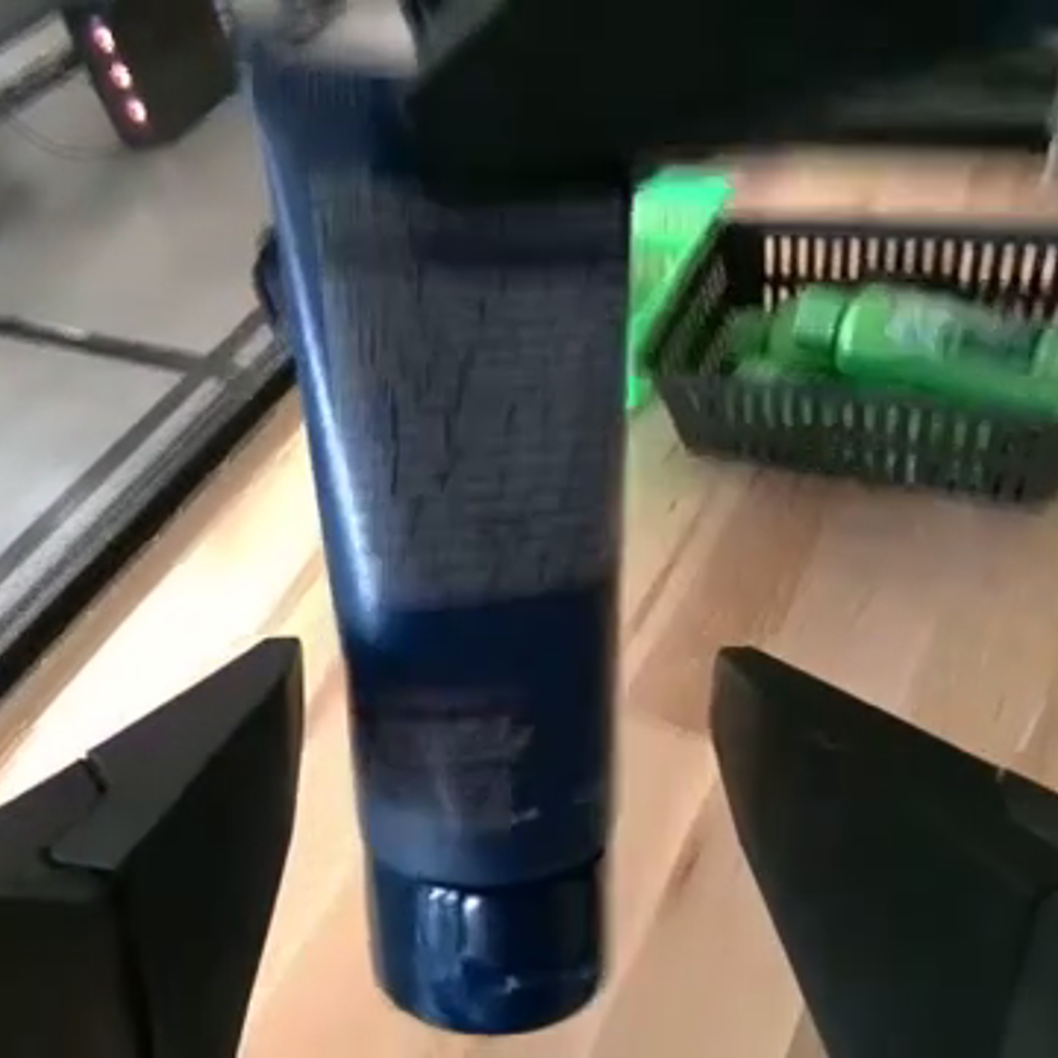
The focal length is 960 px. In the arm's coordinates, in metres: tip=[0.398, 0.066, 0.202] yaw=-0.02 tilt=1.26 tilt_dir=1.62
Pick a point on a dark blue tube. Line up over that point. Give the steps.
Dark blue tube: pixel (462, 530)
Spot straight below the gripper: (511, 703)
Offset right in the picture: about -0.001 m
Offset up in the picture: about 0.000 m
Picture right, in the arm's axes = (cos(yaw), sin(yaw)) = (cos(-0.02), sin(-0.02)) = (1.000, -0.020)
Picture up, in the arm's axes = (-sin(yaw), cos(yaw)) = (0.020, 1.000)
Move = offset right * picture right + offset up * picture up = -0.001 * (1.000, -0.020) + 0.000 * (0.020, 1.000) = (-0.001, 0.000) m
Target = tip + move = (0.398, 0.066) + (-0.001, 0.000) = (0.397, 0.066) m
Length of the move = sqrt((-0.001)^2 + 0.000^2) = 0.001 m
Lined up to begin with (within 0.02 m)? 0.001 < 0.02, so yes
